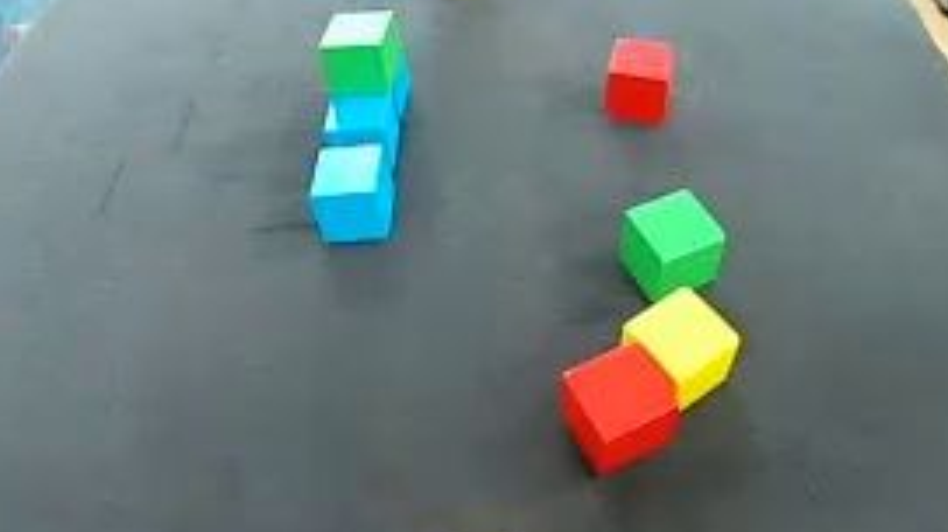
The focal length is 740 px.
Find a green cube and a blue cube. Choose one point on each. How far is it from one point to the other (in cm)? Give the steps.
Green cube: pixel (669, 236), depth ≈ 28.2 cm
Blue cube: pixel (351, 194), depth ≈ 29.5 cm
Difference across the image ≈ 13.1 cm
Depth difference = 29.5 − 28.2 = 1.3 cm
Distance = √(difference across the image² + depth difference²) = √(13.1² + 1.3²) = 13.2 cm
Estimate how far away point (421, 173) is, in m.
0.341
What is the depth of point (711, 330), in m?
0.259
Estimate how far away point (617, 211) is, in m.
0.328
